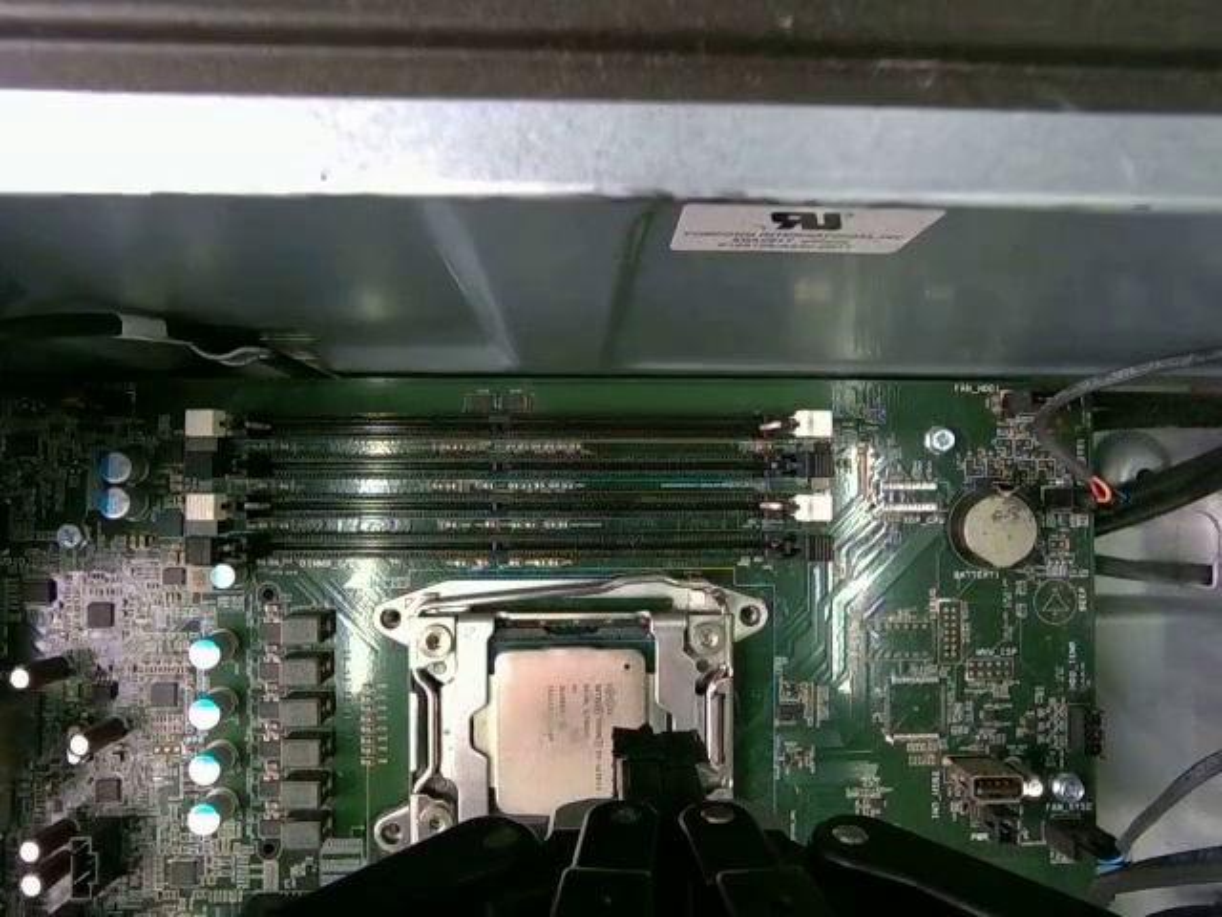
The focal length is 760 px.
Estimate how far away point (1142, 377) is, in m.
0.210
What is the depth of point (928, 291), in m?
0.120
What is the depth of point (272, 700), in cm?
19.4
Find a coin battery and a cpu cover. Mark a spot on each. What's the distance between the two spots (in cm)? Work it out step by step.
Coin battery: pixel (991, 526), depth ≈ 19.8 cm
Cpu cover: pixel (575, 619), depth ≈ 19.5 cm
Difference across the image ≈ 11.2 cm
Depth difference = 19.8 − 19.5 = 0.3 cm
Straight-line distance = √(difference across the image² + depth difference²) = √(11.2² + 0.3²) = 11.2 cm
